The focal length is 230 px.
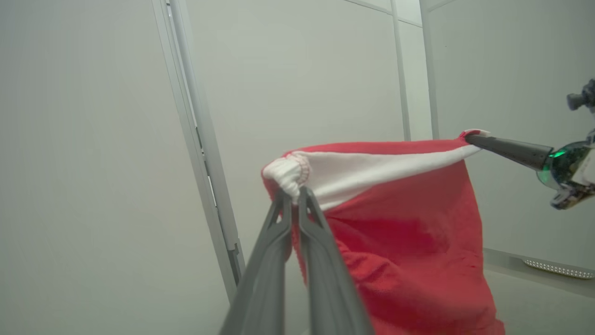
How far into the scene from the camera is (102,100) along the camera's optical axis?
0.434 metres

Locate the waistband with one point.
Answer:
(372, 170)

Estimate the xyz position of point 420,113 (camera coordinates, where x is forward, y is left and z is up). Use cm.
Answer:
(111.4, -60.2, 23.8)

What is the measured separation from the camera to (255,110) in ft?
2.135

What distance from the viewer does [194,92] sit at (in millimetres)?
547

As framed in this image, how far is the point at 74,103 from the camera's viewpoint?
40.5 cm

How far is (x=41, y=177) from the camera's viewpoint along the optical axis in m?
0.376

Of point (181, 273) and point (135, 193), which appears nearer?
point (135, 193)

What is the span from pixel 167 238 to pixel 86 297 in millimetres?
169

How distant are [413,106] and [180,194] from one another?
1046 millimetres

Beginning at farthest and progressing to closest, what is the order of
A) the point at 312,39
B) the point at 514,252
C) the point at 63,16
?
the point at 514,252 > the point at 312,39 > the point at 63,16

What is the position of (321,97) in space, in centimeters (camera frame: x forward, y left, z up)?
(79.3, -8.2, 22.4)

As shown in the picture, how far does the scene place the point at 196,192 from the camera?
1.819 ft

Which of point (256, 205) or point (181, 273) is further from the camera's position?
point (256, 205)

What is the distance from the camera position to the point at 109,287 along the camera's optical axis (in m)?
0.436

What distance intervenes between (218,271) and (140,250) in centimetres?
19.3

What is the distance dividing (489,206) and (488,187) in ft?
0.279

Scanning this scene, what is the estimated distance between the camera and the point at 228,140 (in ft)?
1.985
